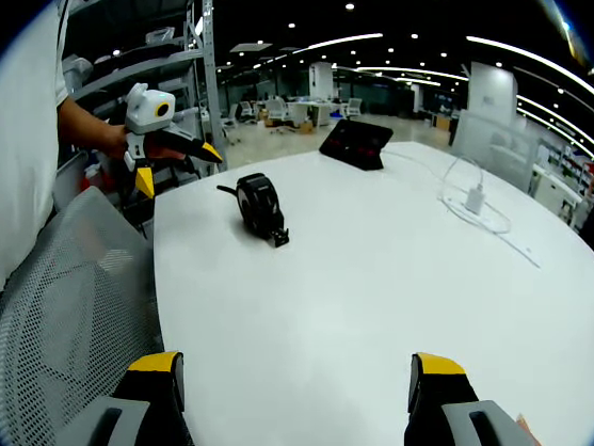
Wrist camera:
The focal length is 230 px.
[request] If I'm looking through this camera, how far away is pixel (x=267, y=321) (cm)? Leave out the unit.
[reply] 21.7
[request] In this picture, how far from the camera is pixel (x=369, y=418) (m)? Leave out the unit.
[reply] 0.126
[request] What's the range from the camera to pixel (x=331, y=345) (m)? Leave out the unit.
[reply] 0.191
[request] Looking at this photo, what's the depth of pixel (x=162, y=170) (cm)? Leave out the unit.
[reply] 91.8
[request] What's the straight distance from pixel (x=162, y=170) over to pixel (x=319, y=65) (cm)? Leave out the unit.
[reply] 537.5
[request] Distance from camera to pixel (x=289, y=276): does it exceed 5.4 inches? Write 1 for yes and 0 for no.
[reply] 1
